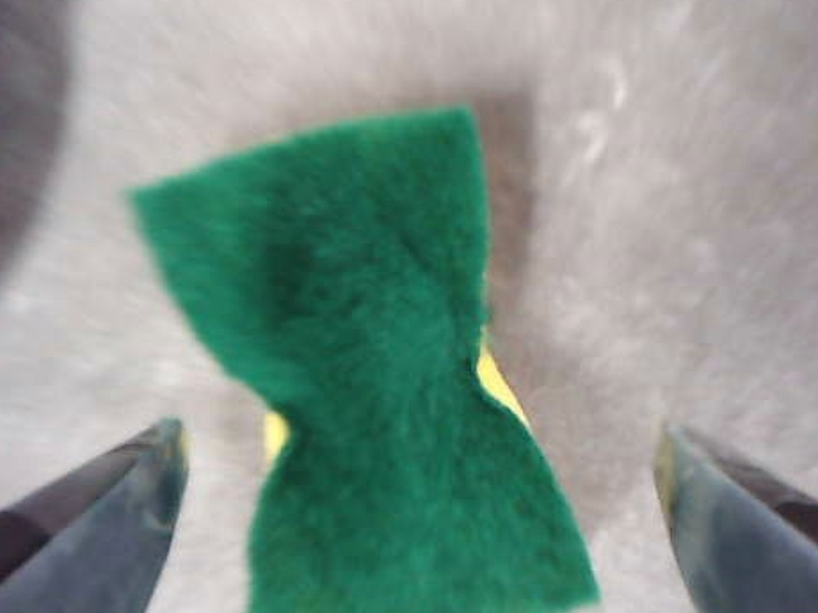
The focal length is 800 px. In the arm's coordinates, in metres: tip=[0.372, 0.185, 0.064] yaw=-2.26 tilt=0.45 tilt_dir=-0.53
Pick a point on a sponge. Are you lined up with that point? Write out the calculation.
Sponge: pixel (376, 395)
Going straight down, the gripper lands at: (428, 427)
Offset right in the picture ≈ -0.010 m
Offset up in the picture ≈ 0.006 m
Picture right, in the arm's axes = (cos(yaw), sin(yaw)) = (cos(-2.26), sin(-2.26)) = (-0.636, -0.772)
Picture up, in the arm's axes = (-sin(yaw), cos(yaw)) = (0.772, -0.636)
Move = offset right * picture right + offset up * picture up = -0.010 * (-0.636, -0.772) + 0.006 * (0.772, -0.636) = (0.011, 0.004) m
Goal = tip + move = (0.372, 0.185) + (0.011, 0.004) = (0.383, 0.189) m
Distance to move = sqrt(0.011^2 + 0.004^2) = 0.012 m
Lined up (within 0.02 m)? 0.012 < 0.02, so yes
